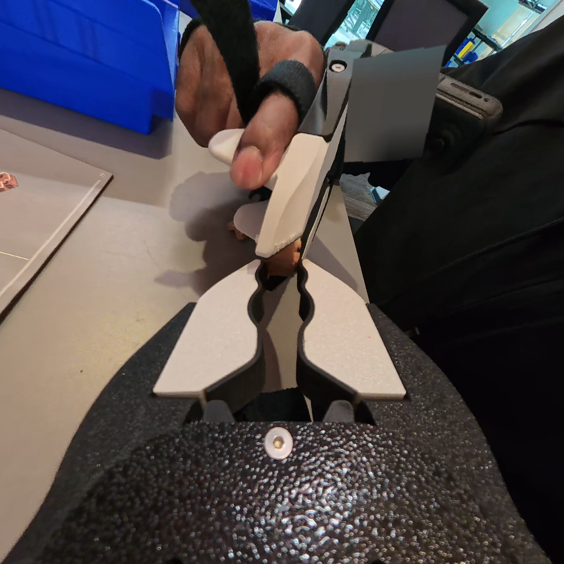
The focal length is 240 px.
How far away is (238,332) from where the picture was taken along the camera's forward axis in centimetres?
8.0

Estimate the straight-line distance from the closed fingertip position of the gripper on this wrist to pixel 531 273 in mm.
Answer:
205

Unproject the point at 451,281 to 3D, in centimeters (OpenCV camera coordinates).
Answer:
(16.9, 0.0, 23.6)

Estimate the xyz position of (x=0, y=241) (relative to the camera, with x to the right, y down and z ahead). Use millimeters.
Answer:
(-167, -24, 141)

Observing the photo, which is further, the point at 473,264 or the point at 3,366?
the point at 473,264

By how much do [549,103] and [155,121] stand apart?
0.377 m

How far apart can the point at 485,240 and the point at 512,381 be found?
0.122 m

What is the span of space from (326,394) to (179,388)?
0.041 meters

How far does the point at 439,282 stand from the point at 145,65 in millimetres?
324

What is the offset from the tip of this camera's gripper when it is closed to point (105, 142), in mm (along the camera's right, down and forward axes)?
(-157, -114, 68)

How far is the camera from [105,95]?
200 millimetres

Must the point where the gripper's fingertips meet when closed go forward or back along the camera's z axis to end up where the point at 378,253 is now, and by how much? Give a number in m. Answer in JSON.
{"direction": "forward", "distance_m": 0.185}

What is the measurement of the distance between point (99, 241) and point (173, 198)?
75 millimetres

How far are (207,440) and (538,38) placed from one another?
16.74 inches

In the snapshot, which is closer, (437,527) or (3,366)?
(437,527)

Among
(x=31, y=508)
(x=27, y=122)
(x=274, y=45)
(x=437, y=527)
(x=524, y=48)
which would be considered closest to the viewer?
(x=437, y=527)

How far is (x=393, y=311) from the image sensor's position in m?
0.295

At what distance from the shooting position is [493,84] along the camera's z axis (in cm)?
24.4

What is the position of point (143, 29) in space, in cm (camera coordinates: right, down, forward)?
(-9.6, -17.5, 16.4)

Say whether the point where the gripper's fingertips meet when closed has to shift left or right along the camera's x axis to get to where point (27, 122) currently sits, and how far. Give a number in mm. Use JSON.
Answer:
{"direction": "left", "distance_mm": 199}

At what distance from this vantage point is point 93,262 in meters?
0.161

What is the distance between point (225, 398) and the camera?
6.6cm

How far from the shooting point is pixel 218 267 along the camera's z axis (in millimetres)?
206

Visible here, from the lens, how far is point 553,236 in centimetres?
18.3

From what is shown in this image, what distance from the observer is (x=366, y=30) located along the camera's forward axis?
3233mm

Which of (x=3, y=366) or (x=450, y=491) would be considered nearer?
(x=450, y=491)

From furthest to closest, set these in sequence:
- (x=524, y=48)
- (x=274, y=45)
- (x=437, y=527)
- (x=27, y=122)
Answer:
(x=524, y=48), (x=27, y=122), (x=274, y=45), (x=437, y=527)
